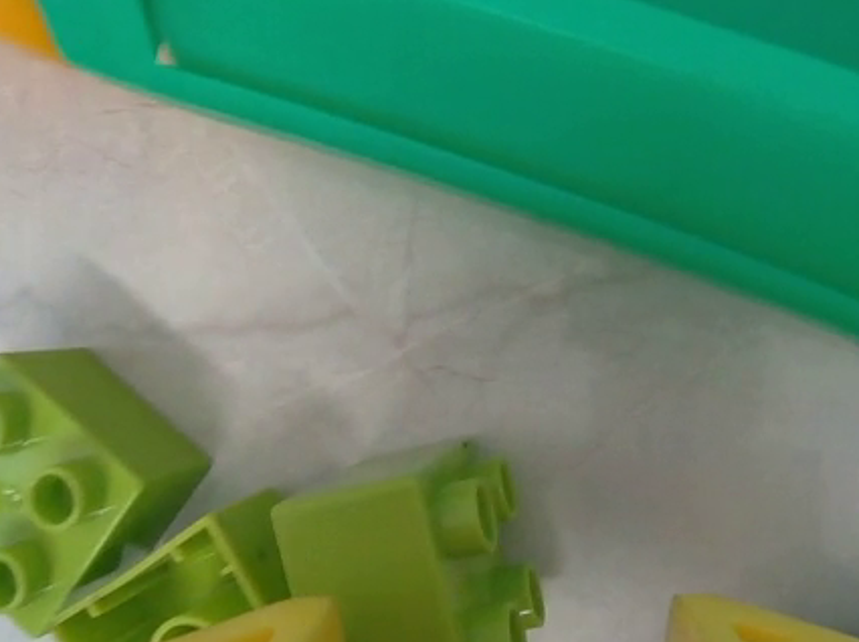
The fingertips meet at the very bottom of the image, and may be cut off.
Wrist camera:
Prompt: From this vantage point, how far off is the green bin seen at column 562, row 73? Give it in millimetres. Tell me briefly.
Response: 75 mm.

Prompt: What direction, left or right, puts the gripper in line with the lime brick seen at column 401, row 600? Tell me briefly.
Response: The lime brick seen at column 401, row 600? left.

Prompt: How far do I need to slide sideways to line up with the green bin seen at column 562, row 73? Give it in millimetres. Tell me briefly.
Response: From here, 5 mm right.

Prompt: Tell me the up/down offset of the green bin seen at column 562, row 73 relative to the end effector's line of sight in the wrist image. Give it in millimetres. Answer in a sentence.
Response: You need 62 mm up.

